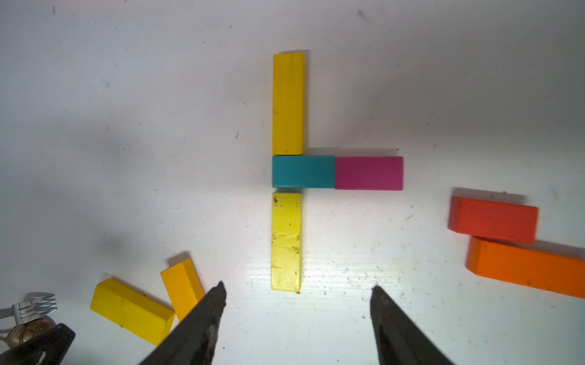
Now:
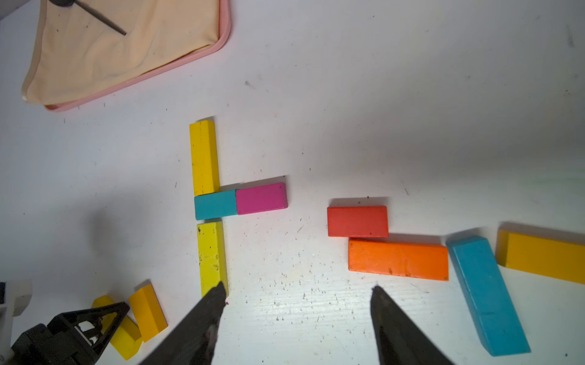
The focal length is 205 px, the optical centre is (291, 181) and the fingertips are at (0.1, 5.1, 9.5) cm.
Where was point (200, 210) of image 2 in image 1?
[280, 175]
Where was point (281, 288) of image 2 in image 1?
[374, 283]
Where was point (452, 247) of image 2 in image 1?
out of view
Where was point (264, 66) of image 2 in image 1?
out of view
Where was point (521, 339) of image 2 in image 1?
out of view
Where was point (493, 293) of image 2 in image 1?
out of view
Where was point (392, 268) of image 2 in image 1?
[531, 279]
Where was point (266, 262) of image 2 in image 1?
[358, 251]
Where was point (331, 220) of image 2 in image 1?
[461, 213]
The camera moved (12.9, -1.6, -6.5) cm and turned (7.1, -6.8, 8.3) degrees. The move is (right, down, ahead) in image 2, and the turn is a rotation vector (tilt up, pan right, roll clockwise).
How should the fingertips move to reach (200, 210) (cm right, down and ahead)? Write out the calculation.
Match in image 1: (280, 175)
Lens distortion: small
Corrected for the turn = (280, 175) rotated by (-7.1, 6.8, -8.3) degrees = (305, 200)
Shift in x = 305 - 200 = 105 px
Pixels from centre = 305 - 291 = 14 px
Depth = (focal length * move right - pixels from centre * move ahead) / shift = (205 * 12.9 - 14 * (-6.5)) / 105 = (2644.5 - (-91)) / 105 = 2735.5 / 105 = 26.1 cm
Right of the camera ~ -11.5 cm
Down from the camera ~ 3.4 cm
From the fingertips = (right, down, depth) - fingertips = (-11.5, 3.4, 26.1) - (0.1, 5.1, 9.5) = (-11.6, -1.7, 16.6) cm
Is that point where the fingertips would close? no
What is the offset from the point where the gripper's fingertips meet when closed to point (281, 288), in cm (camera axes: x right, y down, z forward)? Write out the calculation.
Match in image 1: (374, 283)
Lens distortion: small
Corrected for the turn = (374, 283) rotated by (-7.1, 6.8, -8.3) degrees = (430, 308)
Shift in x = 430 - 281 = 149 px
Pixels from centre = 430 - 291 = 139 px
Depth = (focal length * move right - pixels from centre * move ahead) / shift = (205 * 12.9 - 139 * (-6.5)) / 149 = (2644.5 - (-903.5)) / 149 = 3548 / 149 = 23.8 cm
Right of the camera ~ -1.1 cm
Down from the camera ~ 11.7 cm
From the fingertips = (right, down, depth) - fingertips = (-1.1, 11.7, 23.8) - (0.1, 5.1, 9.5) = (-1.2, 6.6, 14.3) cm
Is that point where the fingertips would close? no
